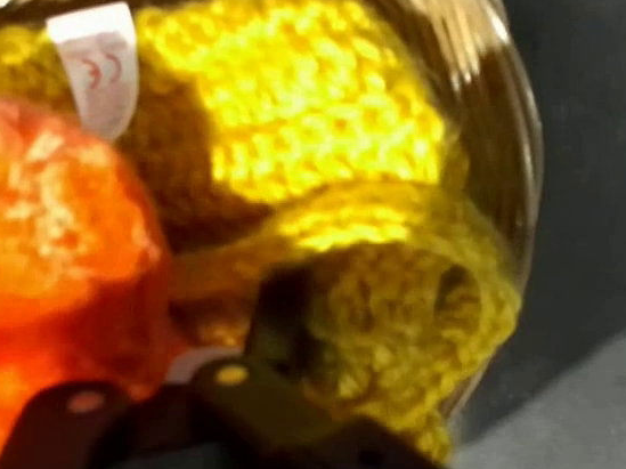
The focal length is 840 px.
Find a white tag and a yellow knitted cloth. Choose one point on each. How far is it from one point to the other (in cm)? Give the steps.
White tag: at (91, 32), depth: about 16.4 cm
Yellow knitted cloth: at (290, 144), depth: about 16.2 cm
Difference across the image: about 4.5 cm
Depth difference = 16.4 - 16.2 = 0.2 cm
Total distance = sqrt(difference across the image^2 + depth difference^2) = sqrt(4.5^2 + 0.2^2) = 4.5 cm
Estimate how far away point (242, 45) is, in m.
0.165
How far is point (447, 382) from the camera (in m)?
0.161
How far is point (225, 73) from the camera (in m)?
0.166
